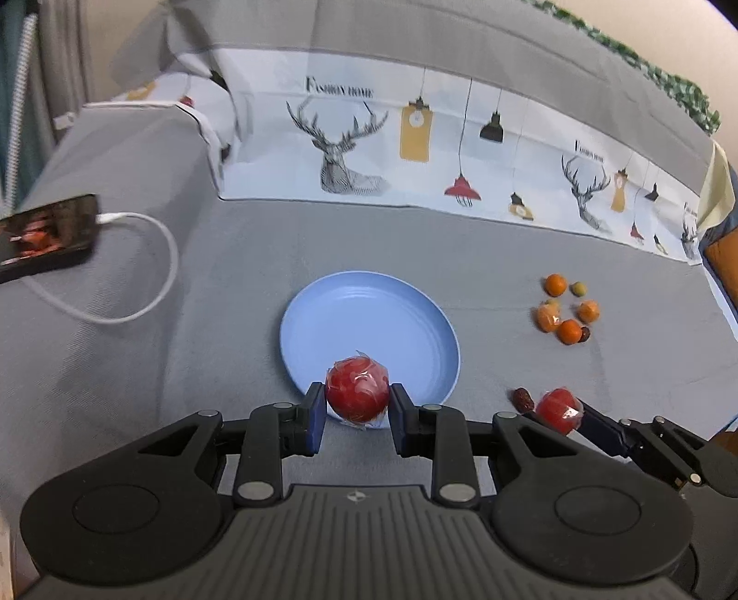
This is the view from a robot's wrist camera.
Give me the depth of the surface at [474, 326]. Tell me briefly. Answer: Close to 16.9 in.
Point to a red wrapped fruit. Answer: [358, 390]
Say which is more distant from the camera: the light blue plate or the surface at [123, 181]. Answer in a sentence. Answer: The light blue plate is farther.
Where along the depth axis is the dark dried fruit located at [524, 399], counting from the camera? Tell me briefly. Answer: Roughly 14.0 in.
